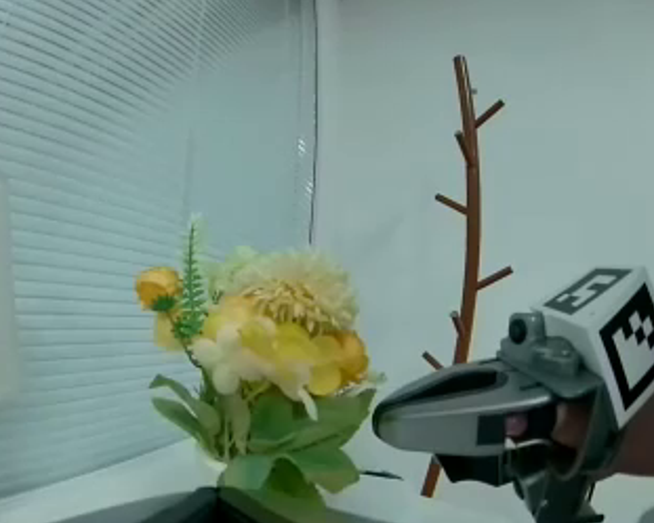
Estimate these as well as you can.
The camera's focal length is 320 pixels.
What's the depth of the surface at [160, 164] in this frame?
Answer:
About 492 millimeters from the camera.
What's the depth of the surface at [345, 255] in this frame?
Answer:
About 1047 millimeters from the camera.
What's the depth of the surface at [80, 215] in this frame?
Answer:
About 351 millimeters from the camera.
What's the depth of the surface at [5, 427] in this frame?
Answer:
About 213 millimeters from the camera.
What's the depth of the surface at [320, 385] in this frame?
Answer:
About 142 millimeters from the camera.
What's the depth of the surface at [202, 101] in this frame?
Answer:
About 596 millimeters from the camera.
